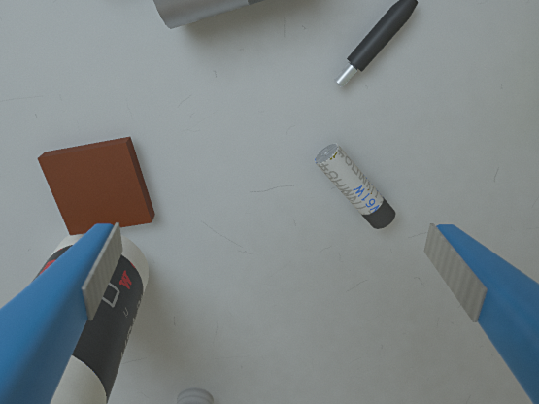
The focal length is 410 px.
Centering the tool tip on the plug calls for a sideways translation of 50 millimetres right.
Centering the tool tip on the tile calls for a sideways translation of 81 millimetres left.
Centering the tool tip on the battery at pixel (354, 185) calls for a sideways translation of 48 millimetres right.
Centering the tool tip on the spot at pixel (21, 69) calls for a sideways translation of 113 millimetres left.
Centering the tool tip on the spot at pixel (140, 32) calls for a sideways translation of 54 millimetres left.
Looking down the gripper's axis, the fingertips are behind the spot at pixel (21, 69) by 104 millimetres.
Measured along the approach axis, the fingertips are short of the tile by 95 millimetres.
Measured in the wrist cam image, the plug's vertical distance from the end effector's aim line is 40 millimetres up.
